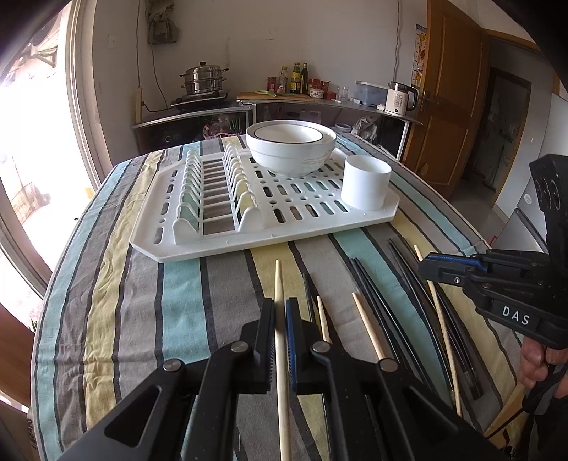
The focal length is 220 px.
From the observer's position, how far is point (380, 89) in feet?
3.647

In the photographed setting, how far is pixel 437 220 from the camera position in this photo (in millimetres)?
312

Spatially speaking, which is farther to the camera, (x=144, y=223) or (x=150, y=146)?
(x=150, y=146)

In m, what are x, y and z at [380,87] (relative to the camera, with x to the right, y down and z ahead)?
(0.689, -1.121, 1.095)

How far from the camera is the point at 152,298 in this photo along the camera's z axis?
0.193 m

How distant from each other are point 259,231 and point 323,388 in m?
0.207

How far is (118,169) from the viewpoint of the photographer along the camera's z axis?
0.431 m

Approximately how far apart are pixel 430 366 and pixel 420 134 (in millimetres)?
1688

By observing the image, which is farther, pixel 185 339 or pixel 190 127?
pixel 190 127

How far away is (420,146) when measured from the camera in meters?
1.296

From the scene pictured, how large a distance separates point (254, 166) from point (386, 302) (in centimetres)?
32.8

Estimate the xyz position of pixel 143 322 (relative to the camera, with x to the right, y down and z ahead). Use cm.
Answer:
(-13.5, 7.3, 17.4)

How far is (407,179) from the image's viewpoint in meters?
0.411

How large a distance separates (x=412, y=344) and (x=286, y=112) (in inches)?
62.61

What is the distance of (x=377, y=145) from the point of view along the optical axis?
4.964 feet

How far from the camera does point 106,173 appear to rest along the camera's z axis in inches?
33.19

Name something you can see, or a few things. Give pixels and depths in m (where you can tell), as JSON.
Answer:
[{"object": "white plastic slotted dish rack", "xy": [213, 244], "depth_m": 0.232}, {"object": "pale wooden chopstick", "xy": [278, 284]}, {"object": "striped cloth-covered tabletop", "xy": [107, 284], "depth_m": 0.198}]

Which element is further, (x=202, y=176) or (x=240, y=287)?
(x=202, y=176)
